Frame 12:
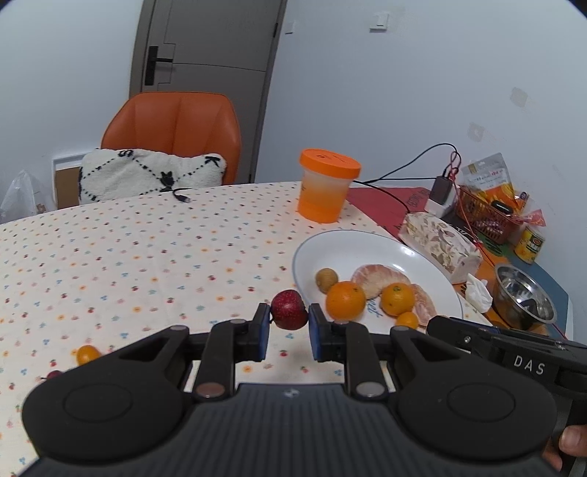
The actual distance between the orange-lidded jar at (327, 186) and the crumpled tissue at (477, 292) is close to 0.284 m.
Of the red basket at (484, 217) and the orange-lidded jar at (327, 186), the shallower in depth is the orange-lidded jar.
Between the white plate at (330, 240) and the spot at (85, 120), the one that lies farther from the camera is the spot at (85, 120).
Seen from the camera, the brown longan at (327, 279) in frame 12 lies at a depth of 0.295 m.
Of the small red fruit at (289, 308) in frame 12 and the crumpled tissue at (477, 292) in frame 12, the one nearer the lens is the small red fruit.
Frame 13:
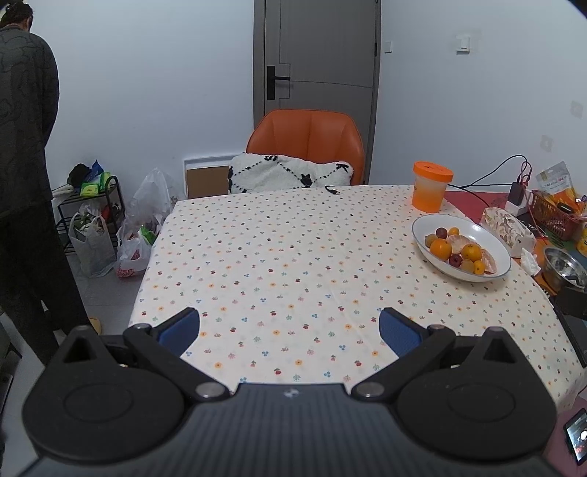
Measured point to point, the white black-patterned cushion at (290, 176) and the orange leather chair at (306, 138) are 0.222 m apart.
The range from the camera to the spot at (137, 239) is 1.407 m.
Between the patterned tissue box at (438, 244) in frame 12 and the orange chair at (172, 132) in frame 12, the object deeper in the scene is the orange chair.
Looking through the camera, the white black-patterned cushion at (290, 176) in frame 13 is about 1.009 m away.
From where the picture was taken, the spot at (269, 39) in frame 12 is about 1.384 m away.
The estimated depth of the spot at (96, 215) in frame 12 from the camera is 0.358 m.
